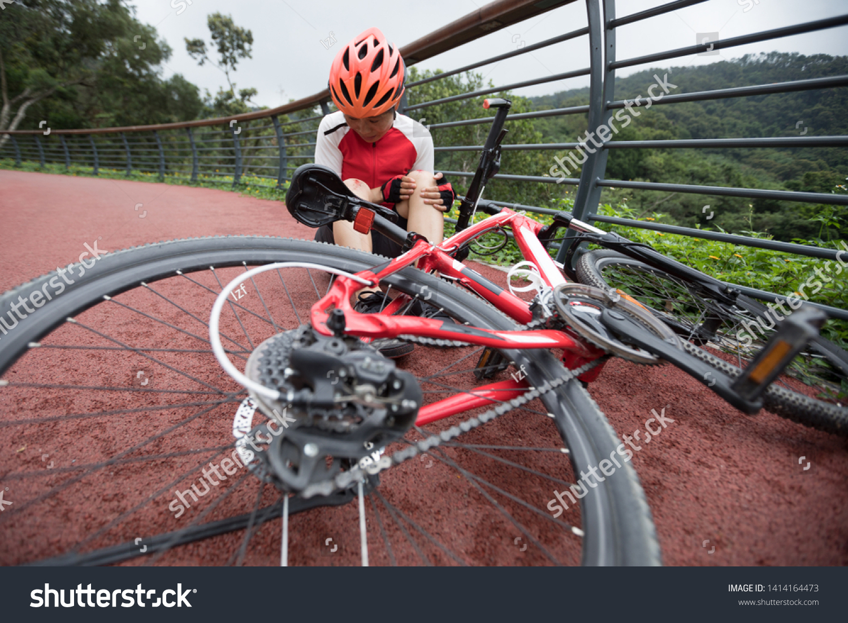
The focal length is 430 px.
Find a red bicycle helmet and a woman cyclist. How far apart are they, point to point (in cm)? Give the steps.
Red bicycle helmet: pixel (367, 76), depth ≈ 99.4 cm
Woman cyclist: pixel (379, 155), depth ≈ 124.6 cm
Difference across the image ≈ 9.3 cm
Depth difference = 124.6 - 99.4 = 25.2 cm
Total distance = √(difference across the image² + depth difference²) = √(9.3² + 25.2²) = 26.9 cm
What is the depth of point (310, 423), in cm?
47.6
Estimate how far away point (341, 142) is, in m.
1.256
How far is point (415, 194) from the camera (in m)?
1.241
